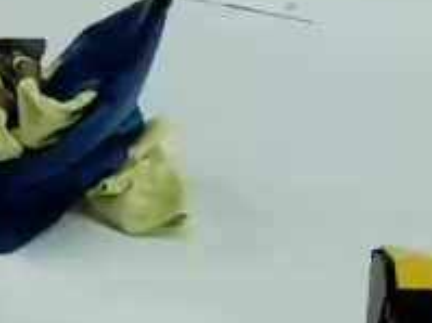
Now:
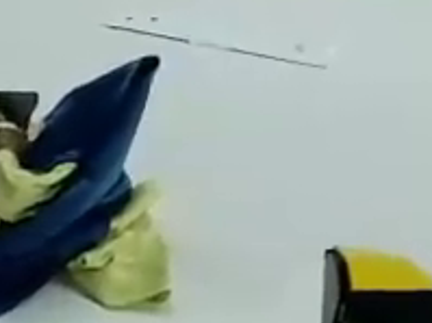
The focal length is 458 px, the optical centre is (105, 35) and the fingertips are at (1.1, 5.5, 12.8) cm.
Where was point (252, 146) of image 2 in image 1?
[253, 90]
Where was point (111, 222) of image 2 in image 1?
[129, 149]
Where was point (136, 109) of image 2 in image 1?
[151, 42]
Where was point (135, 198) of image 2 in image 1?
[147, 131]
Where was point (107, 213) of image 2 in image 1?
[124, 141]
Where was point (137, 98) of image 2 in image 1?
[152, 32]
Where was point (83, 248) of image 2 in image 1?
[102, 175]
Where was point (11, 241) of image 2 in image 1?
[33, 169]
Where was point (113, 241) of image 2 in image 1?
[131, 169]
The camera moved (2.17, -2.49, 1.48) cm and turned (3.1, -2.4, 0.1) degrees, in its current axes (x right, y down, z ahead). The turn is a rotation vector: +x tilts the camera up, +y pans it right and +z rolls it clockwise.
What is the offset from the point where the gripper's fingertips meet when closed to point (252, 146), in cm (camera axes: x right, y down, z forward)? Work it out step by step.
Same point in image 1: (253, 90)
Lens distortion: too large to triangulate
Depth by eye ≈ 36.3 cm
Right of the camera ≈ 12.4 cm
Down from the camera ≈ 9.3 cm
Offset = (right, down, depth) − fingertips = (12.4, 9.3, 36.3) − (1.1, 5.5, 12.8) = (11.3, 3.8, 23.5) cm
Between the fingers? no
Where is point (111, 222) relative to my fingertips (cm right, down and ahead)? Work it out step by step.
Same point in image 1: (129, 149)
Lens distortion: too large to triangulate
Depth by eye ≈ 26.0 cm
Right of the camera ≈ 0.4 cm
Down from the camera ≈ 11.3 cm
Offset = (right, down, depth) − fingertips = (0.4, 11.3, 26.0) − (1.1, 5.5, 12.8) = (-0.7, 5.8, 13.2) cm
Between the fingers? no
